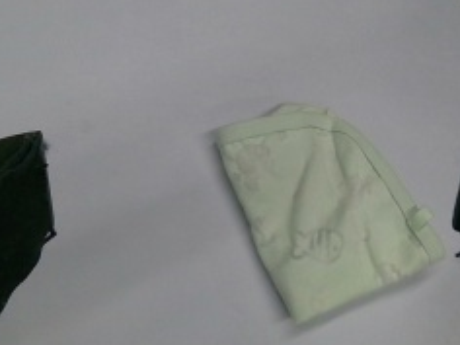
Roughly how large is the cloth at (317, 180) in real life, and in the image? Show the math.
Actual size: about 13.0 cm
Opposite edges: (281, 105), (371, 294)
Size in the image = sqrt((371 - 281)^2 + (294 - 105)^2) = 209 px
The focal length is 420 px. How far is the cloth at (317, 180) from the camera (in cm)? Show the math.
Depth = focal length * actual size / size in the image = 420 * 13.0 / 209 = 26.1 cm
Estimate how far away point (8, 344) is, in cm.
19.5
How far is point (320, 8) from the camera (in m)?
0.37
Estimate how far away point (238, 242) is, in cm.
25.1
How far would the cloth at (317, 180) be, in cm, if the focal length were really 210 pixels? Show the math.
Depth = focal length * actual size / size in the image = 210 * 13.0 / 209 = 13.1 cm
